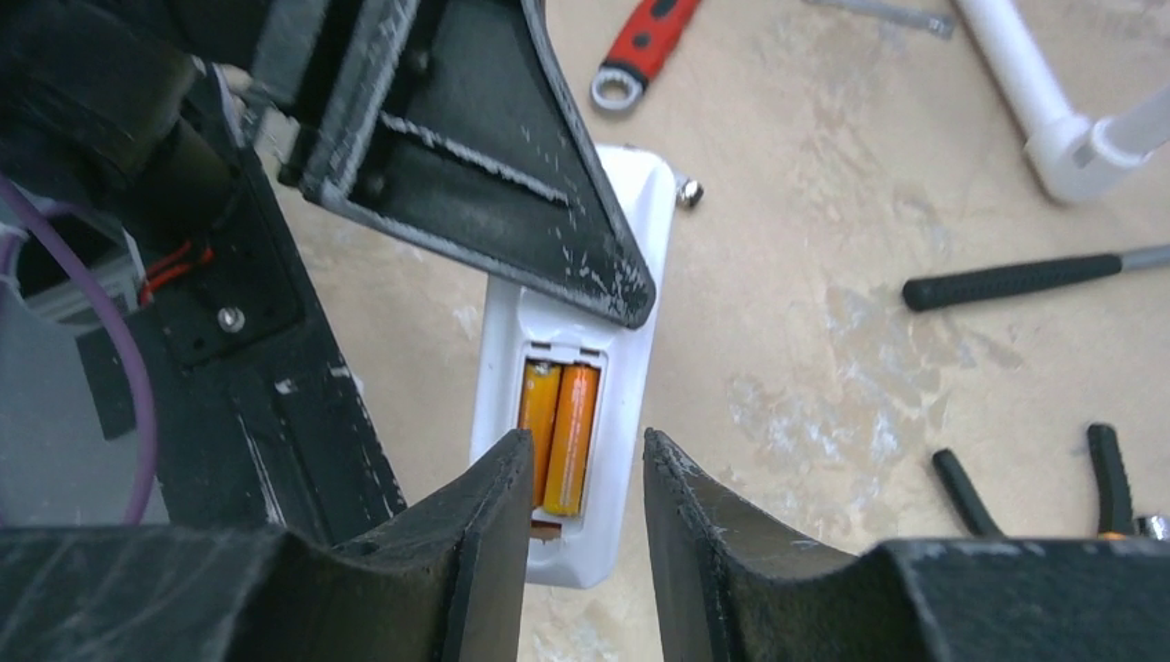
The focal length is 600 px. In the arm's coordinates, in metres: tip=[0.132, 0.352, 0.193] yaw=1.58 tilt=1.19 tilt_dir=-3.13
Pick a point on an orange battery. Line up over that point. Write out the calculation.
Orange battery: pixel (578, 382)
Spot straight below the gripper: (588, 461)
Offset right in the image ≈ -0.003 m
Offset up in the image ≈ 0.020 m
Image right, in the arm's axes = (cos(yaw), sin(yaw)) = (cos(1.58), sin(1.58)) = (-0.009, 1.000)
Image up, in the arm's axes = (-sin(yaw), cos(yaw)) = (-1.000, -0.009)
Move = offset right * image right + offset up * image up = -0.003 * (-0.009, 1.000) + 0.020 * (-1.000, -0.009) = (-0.020, -0.003) m
New position = tip + move = (0.132, 0.352) + (-0.020, -0.003) = (0.112, 0.349) m
Length of the move = sqrt((-0.020)^2 + (-0.003)^2) = 0.02022 m
Lined up already (within 0.02 m)? 0.02022 >= 0.02, so no
